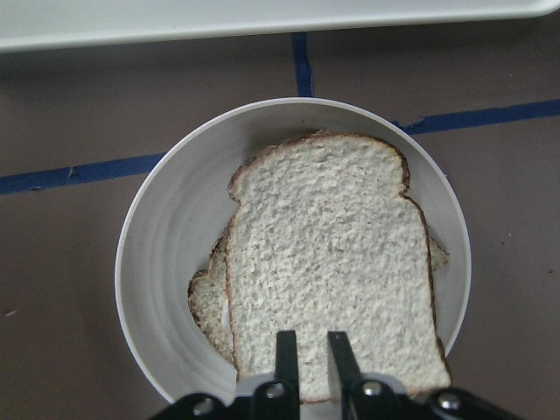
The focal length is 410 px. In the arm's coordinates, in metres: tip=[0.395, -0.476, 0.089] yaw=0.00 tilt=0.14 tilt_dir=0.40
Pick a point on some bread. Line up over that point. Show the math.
Bread: at (327, 253)
Spot straight below the gripper: (293, 318)
Gap right in the picture ≈ 0.018 m
Gap up in the picture ≈ 0.033 m
Picture right, in the arm's axes = (cos(yaw), sin(yaw)) = (cos(0.00), sin(0.00)) = (1.000, 0.000)
Picture up, in the arm's axes = (-sin(yaw), cos(yaw)) = (0.000, 1.000)
Move = gap right × picture right + gap up × picture up = 0.018 × (1.000, 0.000) + 0.033 × (0.000, 1.000) = (0.018, 0.033) m
Target = tip + move = (0.395, -0.476) + (0.018, 0.033) = (0.413, -0.443) m
Distance to move = √(0.018² + 0.033²) = 0.038 m
Lined up to begin with (within 0.02 m)? 0.038 ≥ 0.02, so no
